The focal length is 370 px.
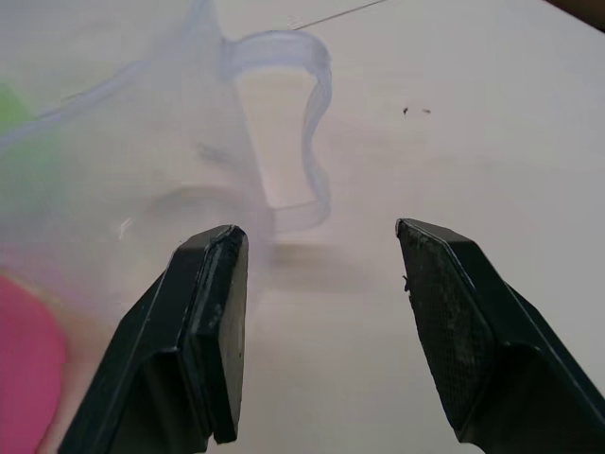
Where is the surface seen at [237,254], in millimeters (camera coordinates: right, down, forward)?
(-13, 6, 75)

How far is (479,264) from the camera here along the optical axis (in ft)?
0.22

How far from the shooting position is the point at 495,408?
0.06m

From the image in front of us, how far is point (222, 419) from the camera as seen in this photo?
0.211ft

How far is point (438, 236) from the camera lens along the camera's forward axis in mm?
76

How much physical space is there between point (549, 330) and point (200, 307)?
2.24 inches

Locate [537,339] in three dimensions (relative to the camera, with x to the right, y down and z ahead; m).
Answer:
(0.036, 0.018, 0.057)

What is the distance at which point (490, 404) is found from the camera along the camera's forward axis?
0.205 ft

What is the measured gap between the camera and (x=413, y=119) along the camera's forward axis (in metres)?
0.20

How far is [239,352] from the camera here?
7.7 cm

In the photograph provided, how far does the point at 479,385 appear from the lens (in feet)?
0.20

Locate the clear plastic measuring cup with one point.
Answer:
(143, 170)
